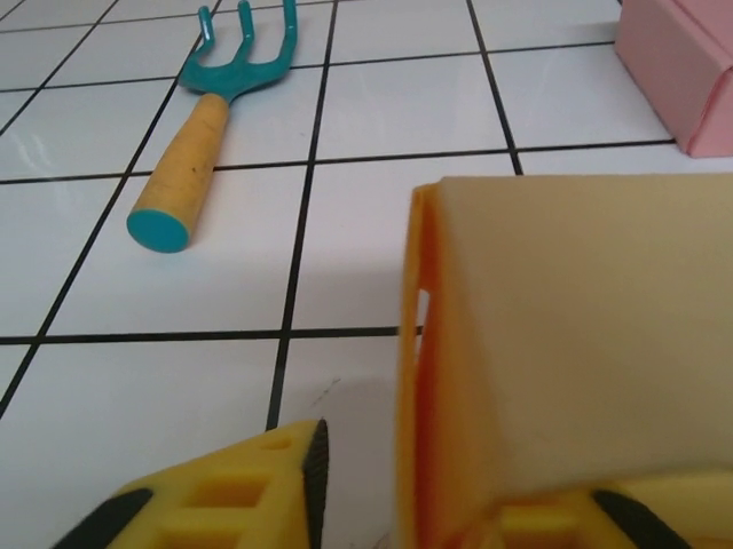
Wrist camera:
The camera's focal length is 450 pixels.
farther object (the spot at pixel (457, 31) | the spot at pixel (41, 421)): the spot at pixel (457, 31)
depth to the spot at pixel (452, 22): 31.1 centimetres
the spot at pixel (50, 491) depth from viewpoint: 14.0 centimetres
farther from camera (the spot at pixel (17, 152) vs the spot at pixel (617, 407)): the spot at pixel (17, 152)
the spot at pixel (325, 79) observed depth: 28.0 centimetres
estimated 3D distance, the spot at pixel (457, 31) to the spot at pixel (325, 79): 9.9 centimetres
